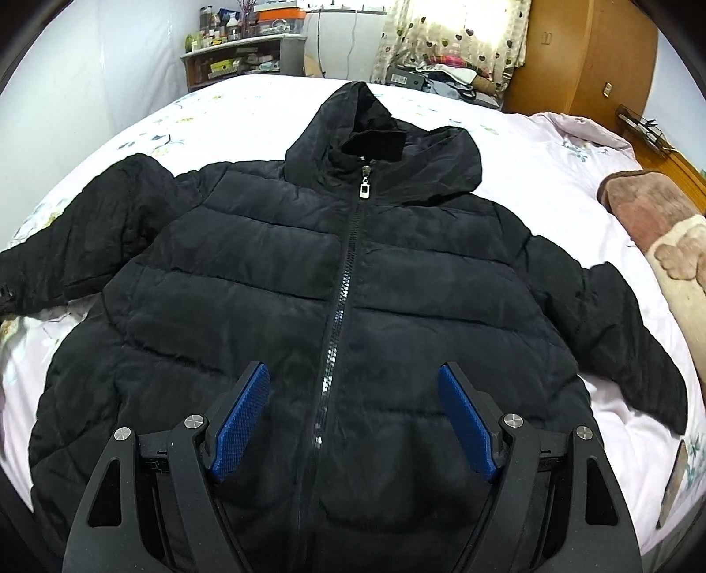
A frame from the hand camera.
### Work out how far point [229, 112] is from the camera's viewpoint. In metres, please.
0.504

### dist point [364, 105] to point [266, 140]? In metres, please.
0.182

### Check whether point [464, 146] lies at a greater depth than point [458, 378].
Yes

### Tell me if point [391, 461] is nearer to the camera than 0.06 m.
No

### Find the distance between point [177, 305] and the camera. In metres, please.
0.177

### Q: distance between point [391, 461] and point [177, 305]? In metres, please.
0.182

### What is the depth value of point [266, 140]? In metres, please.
0.413

